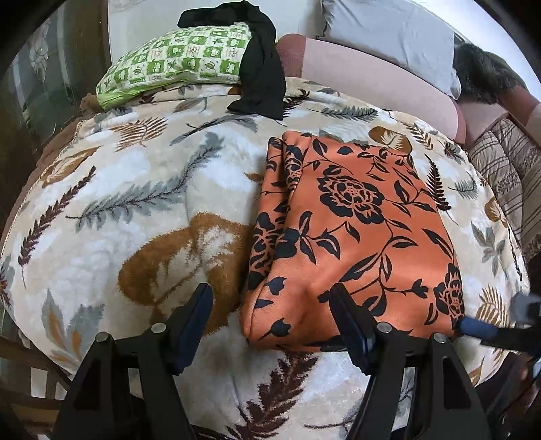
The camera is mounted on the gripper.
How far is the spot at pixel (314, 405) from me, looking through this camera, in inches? 4.8 in
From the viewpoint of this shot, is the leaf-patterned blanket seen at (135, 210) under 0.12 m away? no
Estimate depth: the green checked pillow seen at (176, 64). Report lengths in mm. 330 mm
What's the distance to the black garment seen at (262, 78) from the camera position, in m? 0.382 m
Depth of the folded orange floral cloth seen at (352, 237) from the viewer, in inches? 6.2 in
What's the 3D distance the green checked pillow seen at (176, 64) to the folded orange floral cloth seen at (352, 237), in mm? 517 mm
